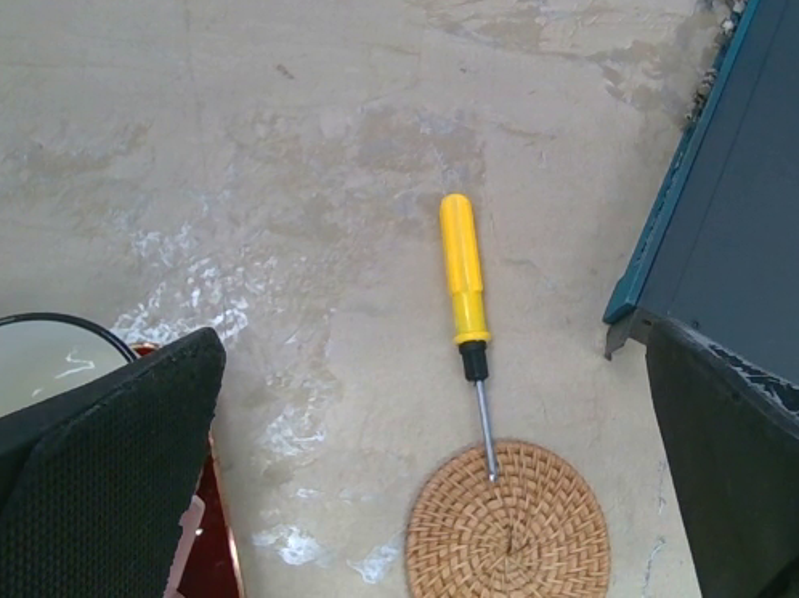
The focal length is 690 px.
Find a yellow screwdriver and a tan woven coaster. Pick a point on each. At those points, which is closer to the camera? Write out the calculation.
Yellow screwdriver: at (458, 217), depth: about 36.7 cm
Tan woven coaster: at (509, 534), depth: about 32.4 cm
Depths: 32.4 < 36.7
Closer to the camera: tan woven coaster
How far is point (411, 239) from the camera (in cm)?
37.5
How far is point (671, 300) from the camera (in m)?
0.334
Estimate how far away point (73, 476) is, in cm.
9.0
